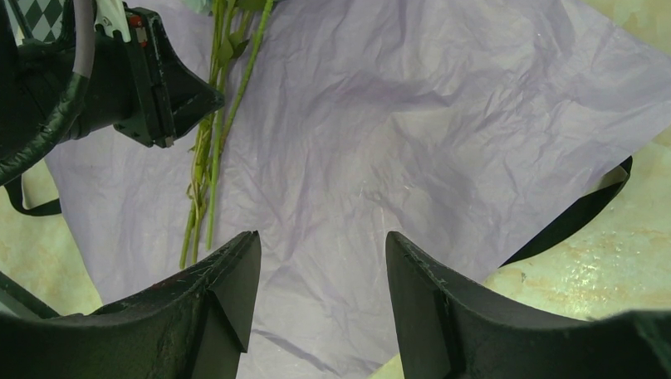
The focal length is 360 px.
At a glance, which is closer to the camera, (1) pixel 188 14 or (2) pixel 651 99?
(2) pixel 651 99

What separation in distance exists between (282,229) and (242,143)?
0.329ft

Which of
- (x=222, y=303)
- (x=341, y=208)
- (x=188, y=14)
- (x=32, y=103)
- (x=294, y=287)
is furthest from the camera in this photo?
(x=188, y=14)

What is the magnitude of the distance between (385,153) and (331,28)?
0.131m

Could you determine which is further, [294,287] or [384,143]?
[294,287]

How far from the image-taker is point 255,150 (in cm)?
35.6

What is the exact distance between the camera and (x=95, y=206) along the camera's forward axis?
1.472ft

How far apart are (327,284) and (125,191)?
0.944 feet

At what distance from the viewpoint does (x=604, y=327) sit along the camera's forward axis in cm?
3.7

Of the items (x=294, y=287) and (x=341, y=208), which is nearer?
(x=341, y=208)

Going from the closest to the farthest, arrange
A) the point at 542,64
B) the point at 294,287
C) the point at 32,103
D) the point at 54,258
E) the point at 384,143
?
the point at 32,103
the point at 542,64
the point at 384,143
the point at 294,287
the point at 54,258

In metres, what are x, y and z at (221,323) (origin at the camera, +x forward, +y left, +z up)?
(0.095, 0.030, -0.036)

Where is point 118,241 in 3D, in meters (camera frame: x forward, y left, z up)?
(0.434, 0.267, -0.064)

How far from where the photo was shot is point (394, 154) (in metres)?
0.276

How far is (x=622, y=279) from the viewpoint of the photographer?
0.236 metres

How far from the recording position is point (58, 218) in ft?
1.614

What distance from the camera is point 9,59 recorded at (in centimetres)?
17.7

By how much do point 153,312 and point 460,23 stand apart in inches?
10.18

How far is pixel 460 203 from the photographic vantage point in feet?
0.858

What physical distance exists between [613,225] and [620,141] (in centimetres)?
5.9

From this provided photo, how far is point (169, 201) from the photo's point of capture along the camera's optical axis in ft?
1.329

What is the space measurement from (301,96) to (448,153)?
0.467 feet

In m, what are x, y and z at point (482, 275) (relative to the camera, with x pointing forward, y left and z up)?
(0.258, -0.106, -0.062)
